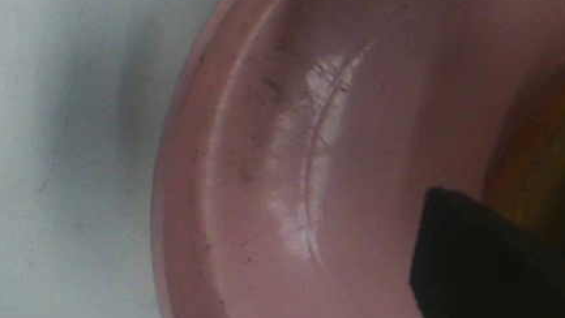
How far left or right should I steer the arm to line up with the pink plate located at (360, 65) (cm)?

4.7 cm to the right

what is distance of the pink plate to the camera
Report lengths in cm.

approximately 17.3 cm

